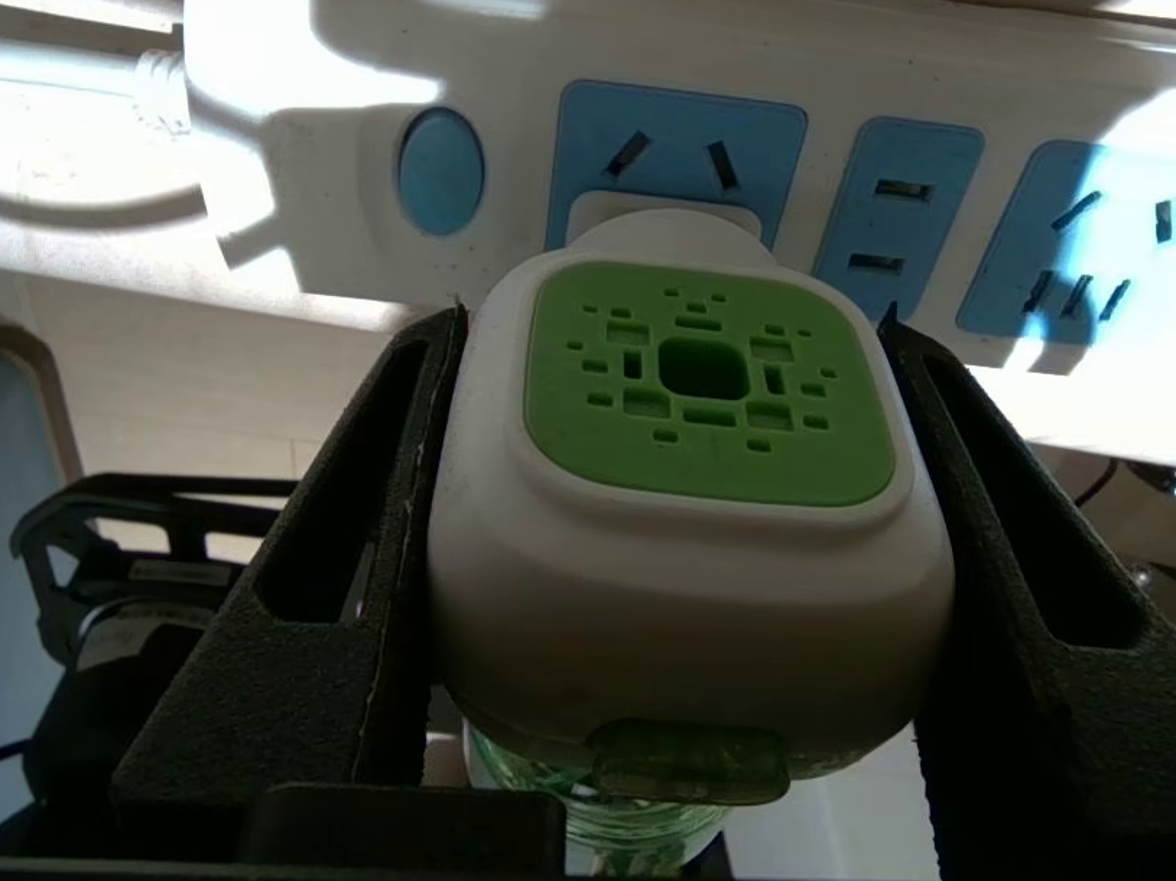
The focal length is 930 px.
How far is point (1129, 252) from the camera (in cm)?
14.7
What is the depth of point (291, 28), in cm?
13.3
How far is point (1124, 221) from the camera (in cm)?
14.3
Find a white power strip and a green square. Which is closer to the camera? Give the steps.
White power strip: pixel (1038, 175), depth ~ 13.9 cm
Green square: pixel (704, 396), depth ~ 9.4 cm
Comparison: 9.4 < 13.9
Closer to the camera: green square
